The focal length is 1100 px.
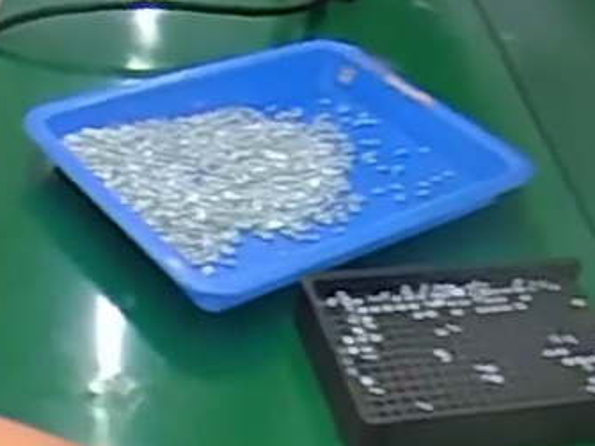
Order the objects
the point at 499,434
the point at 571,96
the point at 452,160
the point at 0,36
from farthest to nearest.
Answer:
the point at 571,96 → the point at 0,36 → the point at 452,160 → the point at 499,434

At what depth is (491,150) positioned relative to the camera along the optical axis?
59.9 cm

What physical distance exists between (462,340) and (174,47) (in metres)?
0.37

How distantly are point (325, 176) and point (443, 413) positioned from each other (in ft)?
0.60

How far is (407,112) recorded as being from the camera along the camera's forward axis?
2.066ft

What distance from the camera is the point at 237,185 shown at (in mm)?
563

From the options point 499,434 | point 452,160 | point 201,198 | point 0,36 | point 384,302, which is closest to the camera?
point 499,434

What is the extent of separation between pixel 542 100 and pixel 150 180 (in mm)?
702

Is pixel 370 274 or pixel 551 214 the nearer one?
pixel 370 274

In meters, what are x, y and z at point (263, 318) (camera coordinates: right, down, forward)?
(-0.015, 0.042, 0.487)

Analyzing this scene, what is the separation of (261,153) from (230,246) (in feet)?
0.27

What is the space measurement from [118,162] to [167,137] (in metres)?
0.04

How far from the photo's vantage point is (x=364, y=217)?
562 mm

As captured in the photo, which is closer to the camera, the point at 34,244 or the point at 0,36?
the point at 34,244

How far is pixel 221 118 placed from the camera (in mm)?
606

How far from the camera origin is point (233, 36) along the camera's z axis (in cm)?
71.8

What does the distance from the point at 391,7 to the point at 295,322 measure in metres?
0.38

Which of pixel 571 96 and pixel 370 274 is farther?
pixel 571 96

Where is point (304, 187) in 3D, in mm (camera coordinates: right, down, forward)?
(4, -19, 569)

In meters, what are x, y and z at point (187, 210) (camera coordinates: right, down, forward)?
(-0.053, -0.006, 0.526)

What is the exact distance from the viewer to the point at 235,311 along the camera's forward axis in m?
0.49

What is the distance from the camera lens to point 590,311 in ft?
1.66

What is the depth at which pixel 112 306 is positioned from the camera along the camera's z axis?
1.676ft
